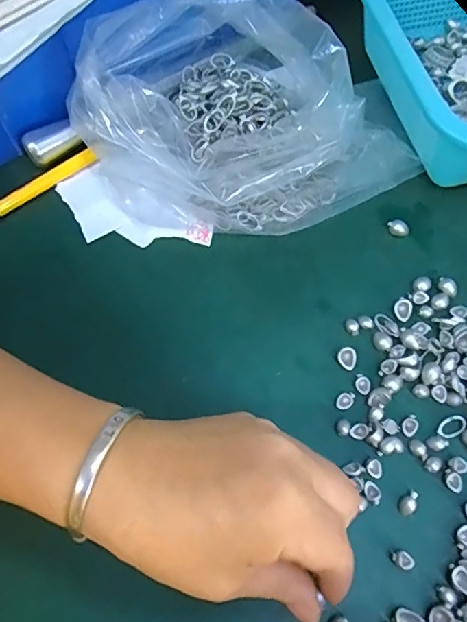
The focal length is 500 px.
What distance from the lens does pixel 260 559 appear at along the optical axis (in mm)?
183

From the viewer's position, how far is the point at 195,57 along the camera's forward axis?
338 mm

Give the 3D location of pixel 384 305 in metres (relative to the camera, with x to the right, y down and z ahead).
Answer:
(0.088, -0.003, 0.289)

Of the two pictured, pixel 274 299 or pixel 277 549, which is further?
pixel 274 299

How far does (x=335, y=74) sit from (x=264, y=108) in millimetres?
46

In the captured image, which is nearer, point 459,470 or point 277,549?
point 277,549

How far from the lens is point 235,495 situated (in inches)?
7.03

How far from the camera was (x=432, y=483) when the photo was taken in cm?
24.9

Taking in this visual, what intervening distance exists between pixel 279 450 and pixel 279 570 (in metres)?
0.053

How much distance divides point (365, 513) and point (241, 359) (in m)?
0.102

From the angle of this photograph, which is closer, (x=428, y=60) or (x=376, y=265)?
(x=376, y=265)

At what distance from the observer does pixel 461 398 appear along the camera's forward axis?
0.867 feet

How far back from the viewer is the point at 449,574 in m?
0.231

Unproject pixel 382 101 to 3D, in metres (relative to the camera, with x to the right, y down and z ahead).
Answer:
(0.105, -0.147, 0.350)

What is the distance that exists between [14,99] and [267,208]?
0.573ft

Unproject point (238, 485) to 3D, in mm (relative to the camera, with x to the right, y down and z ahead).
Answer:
(2, 63, 180)

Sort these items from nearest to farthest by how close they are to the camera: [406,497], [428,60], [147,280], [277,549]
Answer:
[277,549], [406,497], [147,280], [428,60]

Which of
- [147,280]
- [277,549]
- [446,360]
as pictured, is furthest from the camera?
[147,280]

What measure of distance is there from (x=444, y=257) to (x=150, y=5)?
0.229 m

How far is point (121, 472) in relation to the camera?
0.618ft

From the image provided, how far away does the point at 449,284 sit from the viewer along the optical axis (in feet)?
0.954

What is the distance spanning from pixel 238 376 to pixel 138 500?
0.347 ft

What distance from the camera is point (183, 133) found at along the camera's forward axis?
0.302 m
